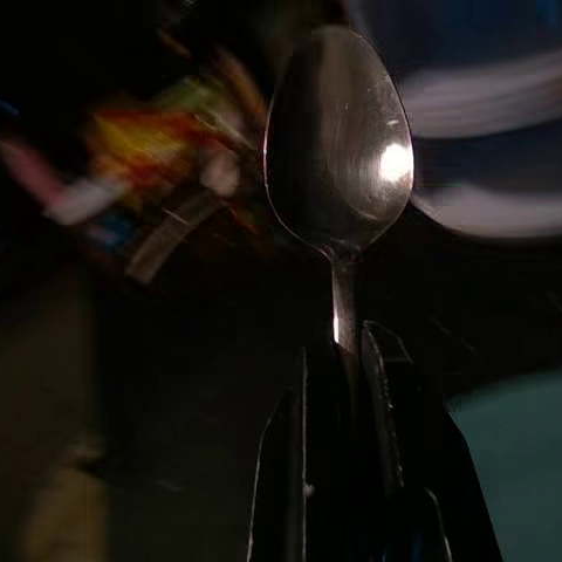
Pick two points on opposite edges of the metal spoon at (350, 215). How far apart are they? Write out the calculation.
True size ≈ 3.3 cm
Opposite edges: (278, 215), (398, 215)
Size in the image = 398 - 278 = 120 px
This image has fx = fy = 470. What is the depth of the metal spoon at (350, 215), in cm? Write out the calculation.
Distance from the camera = focal length · true size / size in the image = 470 · 3.3 / 120 = 12.9 cm
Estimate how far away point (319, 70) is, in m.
0.129
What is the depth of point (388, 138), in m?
0.126
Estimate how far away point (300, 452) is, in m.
0.068
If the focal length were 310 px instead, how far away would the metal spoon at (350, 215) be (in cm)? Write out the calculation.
Distance from the camera = focal length · true size / size in the image = 310 · 3.3 / 120 = 8.5 cm
